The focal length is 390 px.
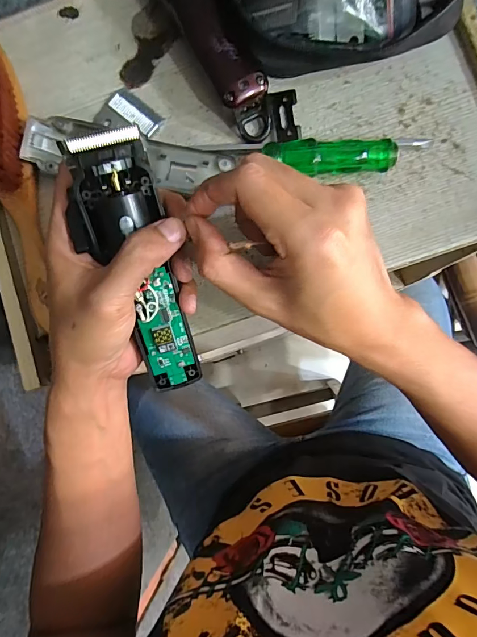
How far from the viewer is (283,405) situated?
1009 millimetres

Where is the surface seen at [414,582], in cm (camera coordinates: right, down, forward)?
(10.7, 16.1, 23.7)

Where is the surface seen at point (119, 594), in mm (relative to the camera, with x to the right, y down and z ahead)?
(-106, 246, 345)

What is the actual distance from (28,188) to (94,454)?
20.6 centimetres

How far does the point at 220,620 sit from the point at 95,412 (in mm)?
154

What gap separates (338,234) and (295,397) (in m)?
0.865

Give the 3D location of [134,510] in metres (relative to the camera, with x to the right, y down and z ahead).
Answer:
(-0.090, 0.166, 0.334)

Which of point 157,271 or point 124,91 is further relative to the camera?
point 124,91

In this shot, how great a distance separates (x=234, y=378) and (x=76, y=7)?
96.7cm

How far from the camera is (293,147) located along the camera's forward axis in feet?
0.881

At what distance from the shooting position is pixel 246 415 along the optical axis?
0.648m

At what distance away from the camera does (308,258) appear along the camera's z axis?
7.19 inches

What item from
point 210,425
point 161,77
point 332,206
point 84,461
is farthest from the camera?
point 210,425

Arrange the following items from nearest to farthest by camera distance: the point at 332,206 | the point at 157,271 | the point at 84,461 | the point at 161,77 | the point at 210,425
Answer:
1. the point at 332,206
2. the point at 157,271
3. the point at 84,461
4. the point at 161,77
5. the point at 210,425

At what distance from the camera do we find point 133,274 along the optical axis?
212mm

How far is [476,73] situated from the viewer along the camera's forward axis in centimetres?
27.3

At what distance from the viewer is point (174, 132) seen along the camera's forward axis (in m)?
0.301

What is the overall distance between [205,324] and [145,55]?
0.219 m

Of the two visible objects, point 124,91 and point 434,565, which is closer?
point 434,565

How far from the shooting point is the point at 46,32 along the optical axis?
12.37 inches

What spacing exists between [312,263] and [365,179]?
0.447 feet

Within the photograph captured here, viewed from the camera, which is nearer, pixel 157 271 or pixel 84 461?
pixel 157 271

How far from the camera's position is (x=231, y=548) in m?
0.319
